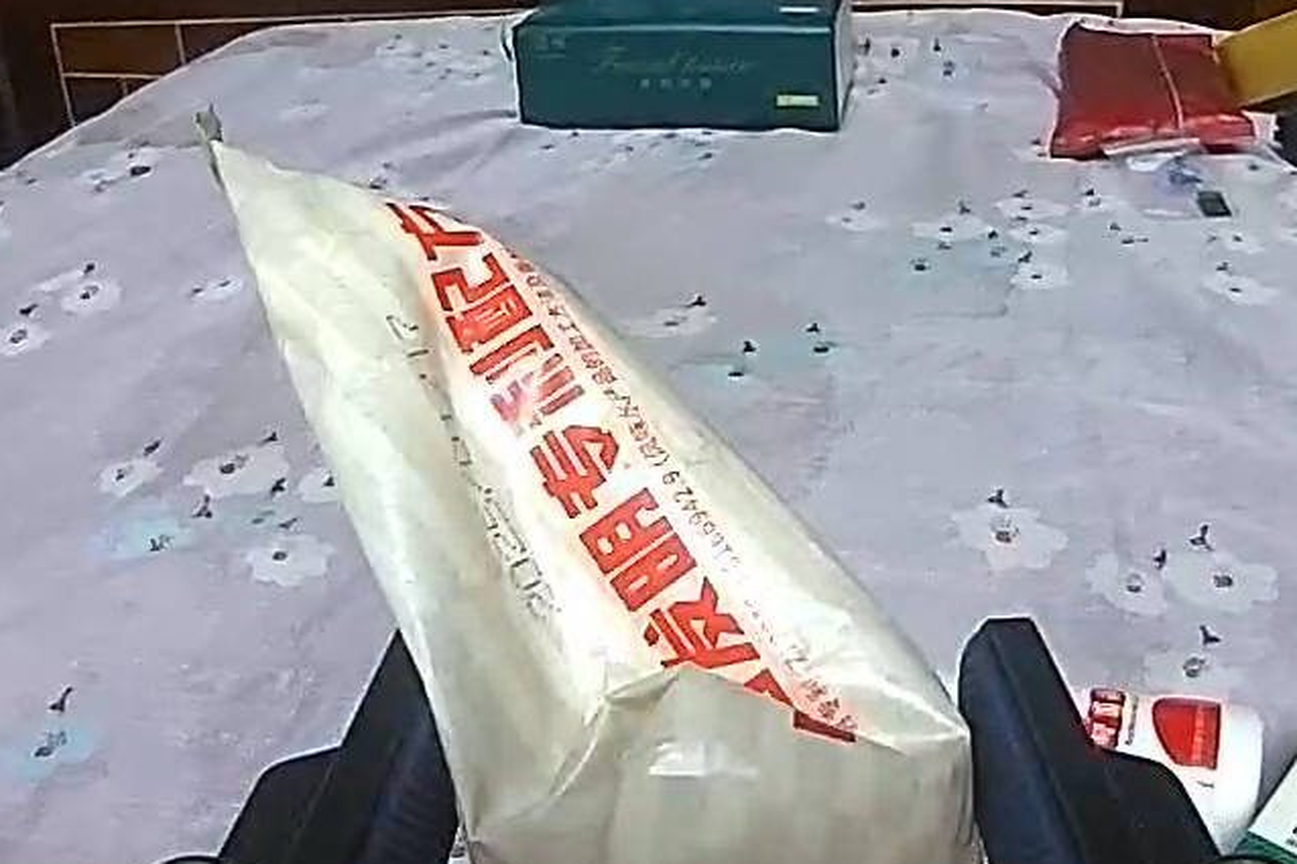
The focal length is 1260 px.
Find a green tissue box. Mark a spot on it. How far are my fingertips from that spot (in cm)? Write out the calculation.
Where the fingertips would meet: at (719, 653), depth: about 13.1 cm
Green tissue box: at (653, 51), depth: about 53.8 cm
Forward = object depth - fingertip depth = 53.8 - 13.1 = 40.7 cm
Right of the fingertips: about -2.9 cm
Down from the fingertips: about -15.5 cm
Distance = sqrt(forward^2 + right^2 + down^2) = sqrt(40.7^2 + (-2.9)^2 + (-15.5)^2) = 43.6 cm
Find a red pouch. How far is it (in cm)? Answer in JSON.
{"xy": [1129, 88], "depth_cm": 53.7}
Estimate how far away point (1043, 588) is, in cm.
26.7
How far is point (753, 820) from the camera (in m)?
0.097
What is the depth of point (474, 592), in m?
0.109
